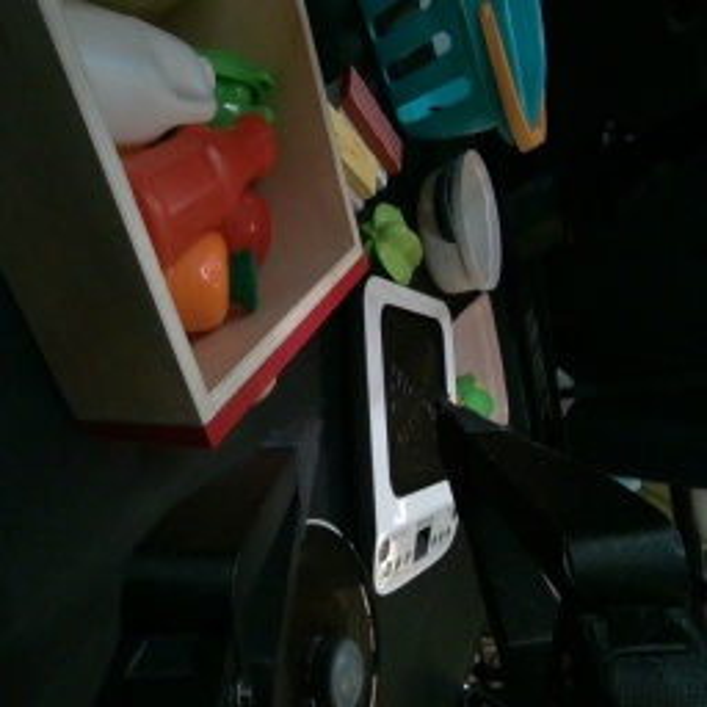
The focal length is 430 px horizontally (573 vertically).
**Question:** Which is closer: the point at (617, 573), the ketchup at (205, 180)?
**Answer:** point at (617, 573)

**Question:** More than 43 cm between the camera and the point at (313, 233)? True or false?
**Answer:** False

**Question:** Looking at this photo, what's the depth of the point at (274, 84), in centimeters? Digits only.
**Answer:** 18.1

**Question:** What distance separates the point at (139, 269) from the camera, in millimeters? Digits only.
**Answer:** 112

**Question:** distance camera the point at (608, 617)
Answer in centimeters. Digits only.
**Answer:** 7.0

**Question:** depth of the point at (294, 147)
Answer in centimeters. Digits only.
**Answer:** 18.9

